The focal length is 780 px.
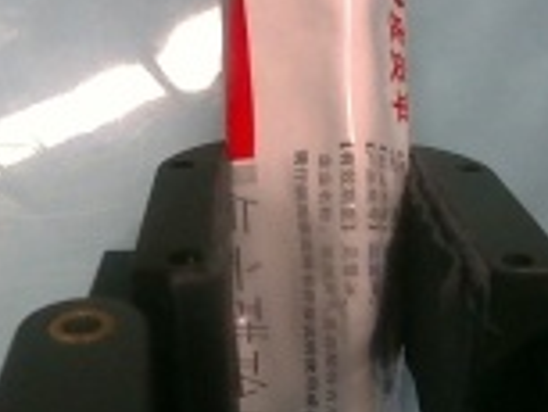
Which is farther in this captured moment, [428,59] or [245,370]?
[428,59]

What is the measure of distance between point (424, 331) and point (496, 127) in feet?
0.125

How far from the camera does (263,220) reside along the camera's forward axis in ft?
0.284

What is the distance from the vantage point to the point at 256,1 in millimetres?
87

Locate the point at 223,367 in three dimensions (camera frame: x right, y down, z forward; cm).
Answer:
(-0.5, 1.7, 7.9)

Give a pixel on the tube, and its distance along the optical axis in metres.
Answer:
[320,302], 0.085 metres

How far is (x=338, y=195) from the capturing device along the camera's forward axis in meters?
0.084

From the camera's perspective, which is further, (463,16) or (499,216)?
(463,16)

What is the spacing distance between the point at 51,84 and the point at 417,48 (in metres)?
0.051

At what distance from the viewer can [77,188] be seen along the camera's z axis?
10.9 centimetres

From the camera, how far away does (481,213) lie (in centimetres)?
8.5

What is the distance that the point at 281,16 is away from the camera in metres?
0.086

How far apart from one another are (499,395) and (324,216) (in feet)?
0.087

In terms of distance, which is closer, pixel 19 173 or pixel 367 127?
pixel 367 127

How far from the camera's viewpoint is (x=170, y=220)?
0.086 m

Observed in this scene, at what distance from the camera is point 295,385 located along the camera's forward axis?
0.284 feet

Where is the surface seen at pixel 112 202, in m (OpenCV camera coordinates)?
(-0.022, 0.000, 0.109)
